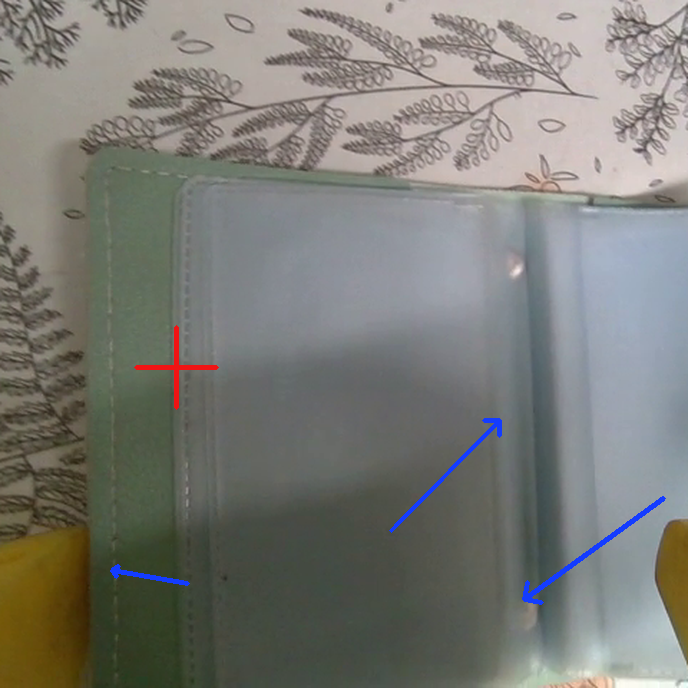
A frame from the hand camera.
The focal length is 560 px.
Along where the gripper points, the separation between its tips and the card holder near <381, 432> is 0.7 inches.
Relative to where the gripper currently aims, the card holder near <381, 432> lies 0.0 inches right and 0.5 inches up.
